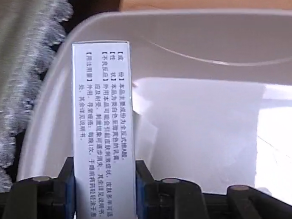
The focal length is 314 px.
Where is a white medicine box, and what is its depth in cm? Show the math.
Location: (104, 123)
Endpoints: (73, 148), (134, 146)
Apparent span = √((134 - 73)² + (148 - 146)²) = 61 px
Real span ≈ 2.3 cm
Depth = focal length × real span / apparent span = 314 × 2.3 / 61 = 11.8 cm
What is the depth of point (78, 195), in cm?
11.3
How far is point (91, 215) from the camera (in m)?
0.112
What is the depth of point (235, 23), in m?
0.229
